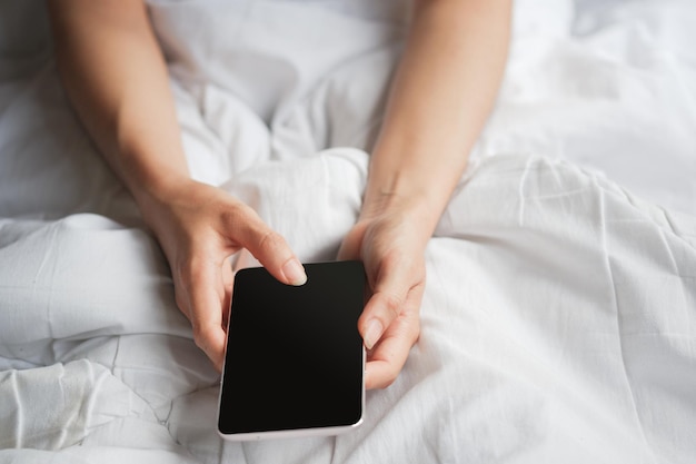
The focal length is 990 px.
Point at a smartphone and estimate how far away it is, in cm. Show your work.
Position in the image: (294, 354)
Edge pixels: (260, 438), (325, 263)
Span in pixels = √((325 - 260)² + (438 - 263)²) = 187 px
True span ≈ 9.8 cm
Distance from the camera = focal length × true span / span in pixels = 990 × 9.8 / 187 = 51.9 cm
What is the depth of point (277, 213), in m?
0.585
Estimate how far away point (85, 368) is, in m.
0.533
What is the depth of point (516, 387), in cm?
49.1
